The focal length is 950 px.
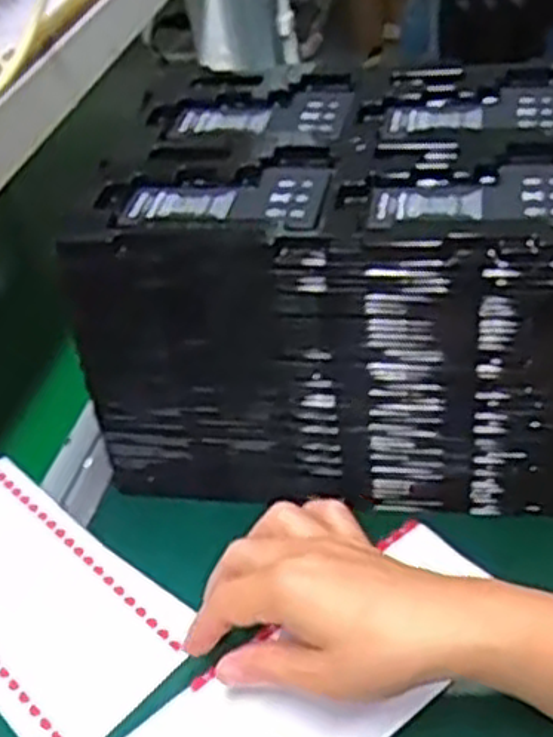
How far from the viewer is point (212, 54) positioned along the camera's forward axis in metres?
0.94

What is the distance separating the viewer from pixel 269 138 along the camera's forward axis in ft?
1.81

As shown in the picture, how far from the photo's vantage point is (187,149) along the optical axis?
552 millimetres

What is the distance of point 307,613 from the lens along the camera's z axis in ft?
1.36

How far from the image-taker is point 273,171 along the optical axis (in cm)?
52.6

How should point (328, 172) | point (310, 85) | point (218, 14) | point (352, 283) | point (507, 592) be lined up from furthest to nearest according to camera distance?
point (218, 14) > point (310, 85) > point (328, 172) > point (352, 283) > point (507, 592)

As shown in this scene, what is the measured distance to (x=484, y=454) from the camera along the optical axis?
1.688 ft

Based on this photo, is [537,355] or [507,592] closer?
[507,592]

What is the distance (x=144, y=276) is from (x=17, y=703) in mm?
224

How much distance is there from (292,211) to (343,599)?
0.20 m

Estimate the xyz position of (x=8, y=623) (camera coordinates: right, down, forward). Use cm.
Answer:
(-14.5, 13.8, 51.9)

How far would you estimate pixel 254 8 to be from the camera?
2.971 feet

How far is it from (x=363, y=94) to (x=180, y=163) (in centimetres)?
13.0

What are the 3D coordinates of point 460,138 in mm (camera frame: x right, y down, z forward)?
(102, -127, 525)

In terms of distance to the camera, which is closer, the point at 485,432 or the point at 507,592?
the point at 507,592

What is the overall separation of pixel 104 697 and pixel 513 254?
11.61 inches

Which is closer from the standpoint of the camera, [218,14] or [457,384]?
[457,384]

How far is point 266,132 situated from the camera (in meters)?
0.56

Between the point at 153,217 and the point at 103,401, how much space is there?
0.11m

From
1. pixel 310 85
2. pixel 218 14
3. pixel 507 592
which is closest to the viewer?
pixel 507 592

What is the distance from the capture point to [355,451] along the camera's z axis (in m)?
0.54

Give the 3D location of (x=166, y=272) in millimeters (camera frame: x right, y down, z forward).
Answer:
(-55, -48, 486)

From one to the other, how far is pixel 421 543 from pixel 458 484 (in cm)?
4.0
